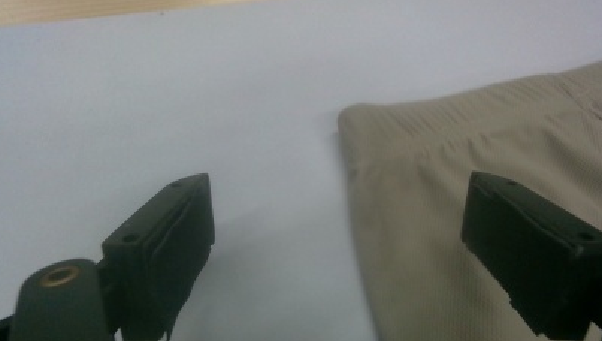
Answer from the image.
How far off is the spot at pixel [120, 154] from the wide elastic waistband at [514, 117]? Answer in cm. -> Roughly 17.8 centimetres.
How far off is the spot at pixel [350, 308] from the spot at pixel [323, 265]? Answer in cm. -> Roughly 1.6 centimetres.
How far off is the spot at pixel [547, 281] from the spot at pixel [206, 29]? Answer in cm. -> Roughly 17.4 centimetres.
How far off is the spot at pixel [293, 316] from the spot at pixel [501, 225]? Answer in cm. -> Roughly 6.6 centimetres.
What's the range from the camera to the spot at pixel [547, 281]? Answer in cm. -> Roughly 6.6 centimetres.
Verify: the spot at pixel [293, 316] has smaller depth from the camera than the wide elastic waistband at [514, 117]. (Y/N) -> Y.
